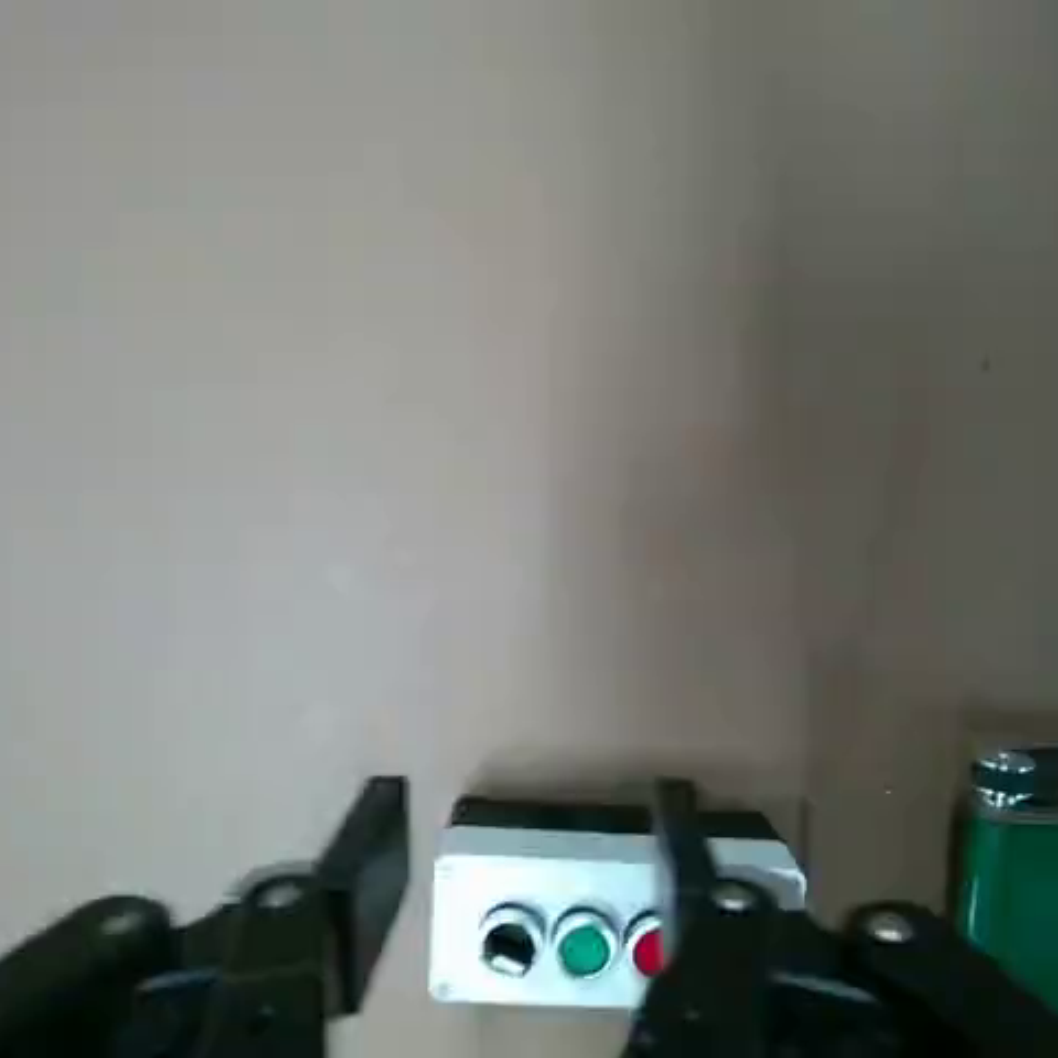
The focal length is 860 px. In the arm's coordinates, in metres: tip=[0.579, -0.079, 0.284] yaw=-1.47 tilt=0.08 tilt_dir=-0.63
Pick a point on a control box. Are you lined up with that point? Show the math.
Control box: at (547, 920)
Going straight down, the gripper lands at: (544, 600)
Offset right in the picture: about 0.001 m
Offset up in the picture: about -0.138 m
Picture right, in the arm's axes = (cos(yaw), sin(yaw)) = (cos(-1.47), sin(-1.47)) = (0.101, -0.995)
Picture up, in the arm's axes = (-sin(yaw), cos(yaw)) = (0.995, 0.101)
Move = offset right * picture right + offset up * picture up = 0.001 * (0.101, -0.995) + (-0.138) * (0.995, 0.101) = (-0.137, -0.015) m
Target = tip + move = (0.579, -0.079) + (-0.137, -0.015) = (0.442, -0.094) m
Distance to move = sqrt((-0.137)^2 + (-0.015)^2) = 0.138 m
Lined up (within 0.02 m)? 0.138 >= 0.02, so no
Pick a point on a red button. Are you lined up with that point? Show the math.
Red button: at (646, 942)
Going straight down, the gripper lands at: (544, 600)
Offset right in the picture: about 0.046 m
Offset up in the picture: about -0.144 m
Picture right, in the arm's axes = (cos(yaw), sin(yaw)) = (cos(-1.47), sin(-1.47)) = (0.101, -0.995)
Picture up, in the arm's axes = (-sin(yaw), cos(yaw)) = (0.995, 0.101)
Move = offset right * picture right + offset up * picture up = 0.046 * (0.101, -0.995) + (-0.144) * (0.995, 0.101) = (-0.139, -0.060) m
Target = tip + move = (0.579, -0.079) + (-0.139, -0.060) = (0.440, -0.139) m
Distance to move = sqrt((-0.139)^2 + (-0.060)^2) = 0.151 m
Lined up (within 0.02 m)? 0.151 >= 0.02, so no
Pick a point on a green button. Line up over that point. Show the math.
Green button: at (583, 948)
Going straight down, the gripper lands at: (544, 600)
Offset right in the picture: about 0.017 m
Offset up in the picture: about -0.147 m
Picture right, in the arm's axes = (cos(yaw), sin(yaw)) = (cos(-1.47), sin(-1.47)) = (0.101, -0.995)
Picture up, in the arm's axes = (-sin(yaw), cos(yaw)) = (0.995, 0.101)
Move = offset right * picture right + offset up * picture up = 0.017 * (0.101, -0.995) + (-0.147) * (0.995, 0.101) = (-0.145, -0.032) m
Target = tip + move = (0.579, -0.079) + (-0.145, -0.032) = (0.434, -0.111) m
Distance to move = sqrt((-0.145)^2 + (-0.032)^2) = 0.148 m
Lined up already (within 0.02 m)? 0.148 >= 0.02, so no
